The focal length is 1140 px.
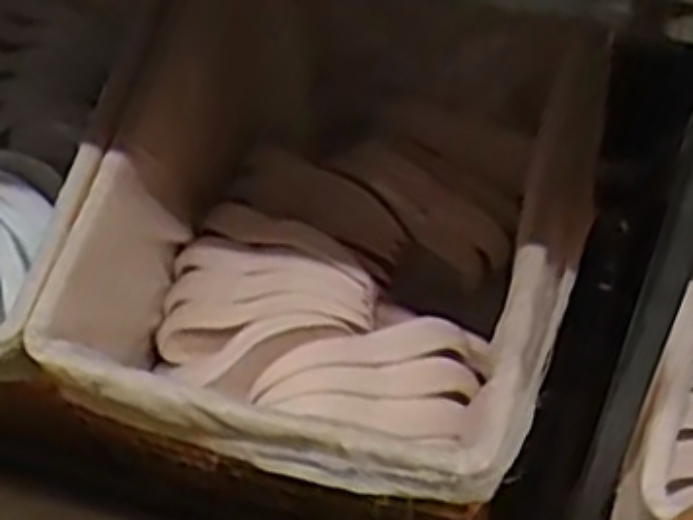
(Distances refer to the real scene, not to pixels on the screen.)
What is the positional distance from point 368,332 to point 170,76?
0.431 meters

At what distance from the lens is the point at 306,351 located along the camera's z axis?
51.51 inches

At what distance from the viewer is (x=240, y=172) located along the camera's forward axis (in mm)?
1579

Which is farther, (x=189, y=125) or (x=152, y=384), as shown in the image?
(x=189, y=125)

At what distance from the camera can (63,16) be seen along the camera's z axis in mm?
1522

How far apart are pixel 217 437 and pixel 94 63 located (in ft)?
2.067

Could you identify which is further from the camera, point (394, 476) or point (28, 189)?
point (28, 189)

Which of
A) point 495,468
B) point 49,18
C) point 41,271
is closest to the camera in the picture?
point 495,468

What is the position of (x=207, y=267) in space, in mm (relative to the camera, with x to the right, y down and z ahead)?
(-173, 10, 1414)

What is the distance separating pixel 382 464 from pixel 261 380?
0.950 feet

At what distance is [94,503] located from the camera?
5.089 feet

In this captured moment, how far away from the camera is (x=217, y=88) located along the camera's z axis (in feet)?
4.790

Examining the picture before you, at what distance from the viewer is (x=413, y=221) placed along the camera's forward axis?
59.57 inches

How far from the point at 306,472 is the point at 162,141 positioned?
2.138 feet

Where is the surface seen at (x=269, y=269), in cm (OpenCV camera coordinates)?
(-9.1, 1.2, 134.5)

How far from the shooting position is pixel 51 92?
5.151 ft

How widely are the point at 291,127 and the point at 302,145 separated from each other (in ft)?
0.106

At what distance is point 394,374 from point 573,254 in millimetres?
242

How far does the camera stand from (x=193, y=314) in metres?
1.380

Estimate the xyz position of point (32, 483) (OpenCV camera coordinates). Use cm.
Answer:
(-44.3, 31.5, 157.6)

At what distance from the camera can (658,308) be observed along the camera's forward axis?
0.981 metres

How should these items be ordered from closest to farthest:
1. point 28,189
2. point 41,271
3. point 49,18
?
1. point 41,271
2. point 28,189
3. point 49,18

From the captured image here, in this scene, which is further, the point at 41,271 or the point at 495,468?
the point at 41,271
